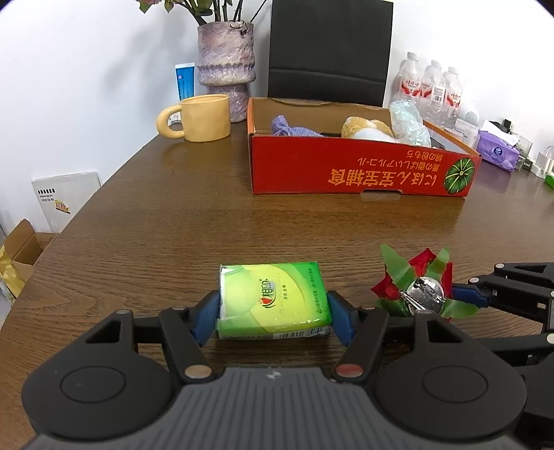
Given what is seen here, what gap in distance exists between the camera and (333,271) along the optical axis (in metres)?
0.202

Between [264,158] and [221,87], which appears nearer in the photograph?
[264,158]

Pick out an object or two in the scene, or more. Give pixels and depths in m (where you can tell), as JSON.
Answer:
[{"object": "purple vase", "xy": [227, 66], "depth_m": 0.451}, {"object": "purple wipes pack", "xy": [499, 151]}, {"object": "black chair", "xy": [329, 52], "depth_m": 0.429}, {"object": "brown table", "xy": [173, 208], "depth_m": 0.268}, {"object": "yellow mug", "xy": [201, 118], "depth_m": 0.412}, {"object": "yellow plush", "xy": [367, 128], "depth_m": 0.361}]

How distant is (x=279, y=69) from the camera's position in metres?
0.459

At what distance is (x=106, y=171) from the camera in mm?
726

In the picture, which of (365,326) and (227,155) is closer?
(365,326)

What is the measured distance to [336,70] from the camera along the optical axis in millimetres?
452

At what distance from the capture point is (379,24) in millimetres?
370

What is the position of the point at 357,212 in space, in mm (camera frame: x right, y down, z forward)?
(89, -22, 270)

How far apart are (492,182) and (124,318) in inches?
24.15

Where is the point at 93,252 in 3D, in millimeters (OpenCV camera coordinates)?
(-177, 20, 207)

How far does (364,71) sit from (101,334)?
23.04 inches

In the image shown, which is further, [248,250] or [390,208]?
[390,208]

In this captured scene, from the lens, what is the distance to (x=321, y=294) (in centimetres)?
14.9

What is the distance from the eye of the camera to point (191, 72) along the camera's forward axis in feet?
1.588

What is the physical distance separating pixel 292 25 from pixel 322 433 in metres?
0.583

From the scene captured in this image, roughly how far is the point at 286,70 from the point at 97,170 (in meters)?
0.696

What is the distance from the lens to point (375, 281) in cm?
19.2
